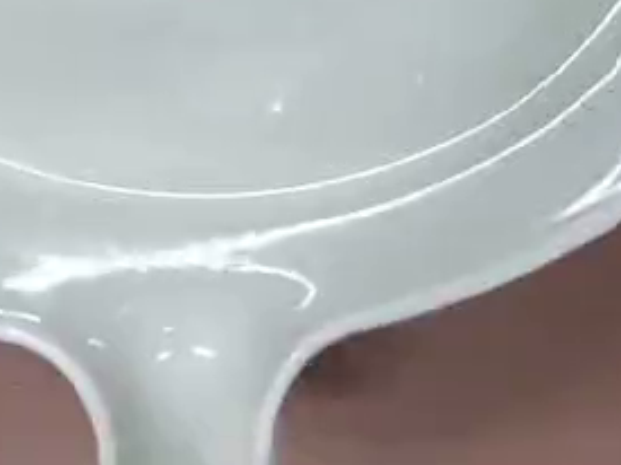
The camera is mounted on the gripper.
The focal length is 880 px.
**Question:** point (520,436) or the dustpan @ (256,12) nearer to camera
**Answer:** the dustpan @ (256,12)

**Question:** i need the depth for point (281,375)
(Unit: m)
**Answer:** 0.137 metres

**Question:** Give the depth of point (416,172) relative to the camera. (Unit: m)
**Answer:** 0.178 metres

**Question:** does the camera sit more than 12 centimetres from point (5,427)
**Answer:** yes

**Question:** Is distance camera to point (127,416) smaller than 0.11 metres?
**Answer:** no

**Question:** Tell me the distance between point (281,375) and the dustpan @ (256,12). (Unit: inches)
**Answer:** 3.2 inches

